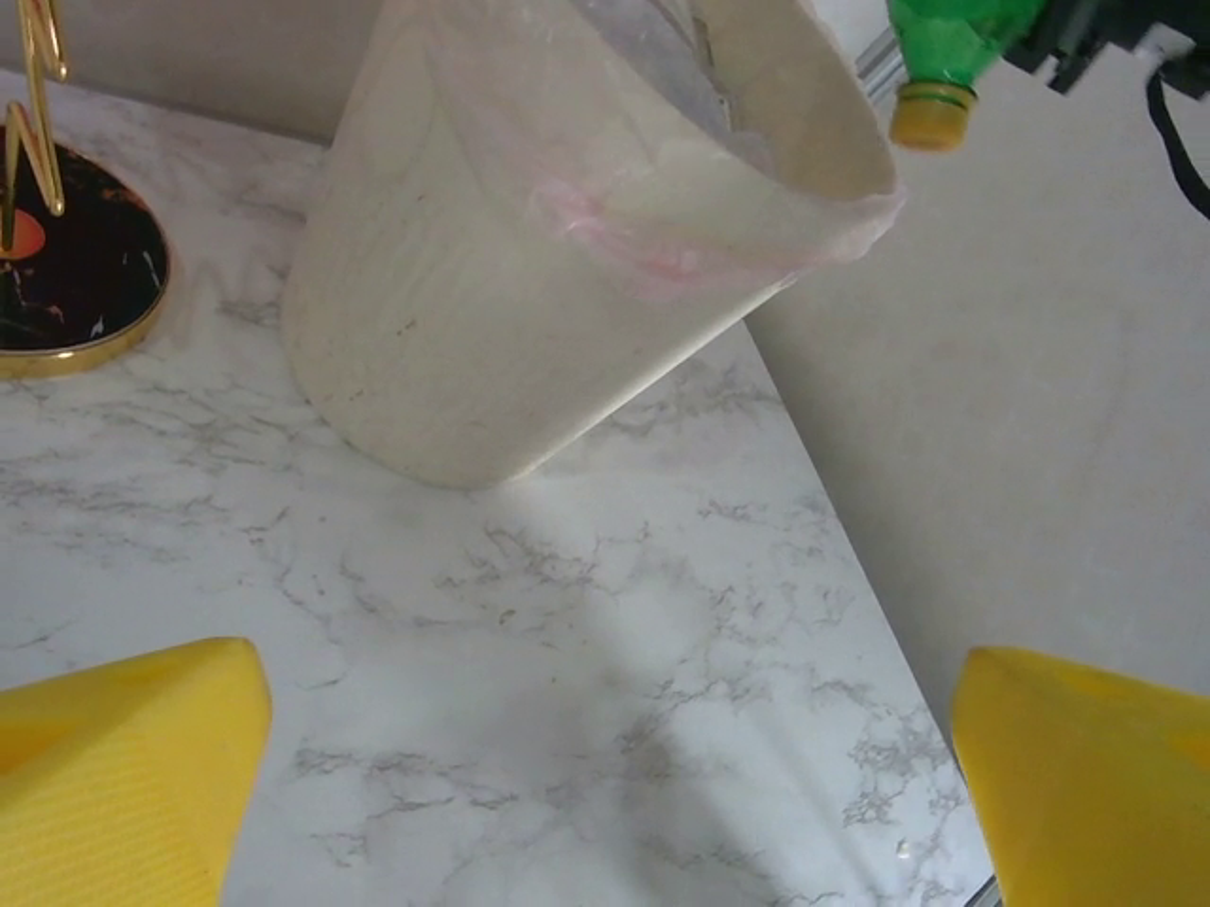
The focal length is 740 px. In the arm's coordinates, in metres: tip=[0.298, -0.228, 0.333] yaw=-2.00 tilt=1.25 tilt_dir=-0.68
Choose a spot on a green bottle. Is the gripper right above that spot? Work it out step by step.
Green bottle: at (951, 38)
Where the gripper would land: (156, 895)
Offset right in the picture ≈ 0.133 m
Offset up in the picture ≈ 0.276 m
Picture right, in the arm's axes = (cos(yaw), sin(yaw)) = (cos(-2.00), sin(-2.00)) = (-0.416, -0.909)
Picture up, in the arm's axes = (-sin(yaw), cos(yaw)) = (0.909, -0.416)
Move = offset right × picture right + offset up × picture up = 0.133 × (-0.416, -0.909) + 0.276 × (0.909, -0.416) = (0.196, -0.236) m
Goal = tip + move = (0.298, -0.228) + (0.196, -0.236) = (0.494, -0.464) m
Distance to move = √(0.196² + (-0.236)²) = 0.307 m
Lined up (within 0.02 m)? 0.307 ≥ 0.02, so no
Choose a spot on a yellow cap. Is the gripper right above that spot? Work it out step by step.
Yellow cap: at (934, 108)
Where the gripper would land: (156, 895)
Offset right in the picture ≈ 0.144 m
Offset up in the picture ≈ 0.263 m
Picture right, in the arm's axes = (cos(yaw), sin(yaw)) = (cos(-2.00), sin(-2.00)) = (-0.416, -0.909)
Picture up, in the arm's axes = (-sin(yaw), cos(yaw)) = (0.909, -0.416)
Move = offset right × picture right + offset up × picture up = 0.144 × (-0.416, -0.909) + 0.263 × (0.909, -0.416) = (0.179, -0.240) m
Goal = tip + move = (0.298, -0.228) + (0.179, -0.240) = (0.477, -0.468) m
Distance to move = √(0.179² + (-0.240)²) = 0.299 m
Lined up (within 0.02 m)? 0.299 ≥ 0.02, so no
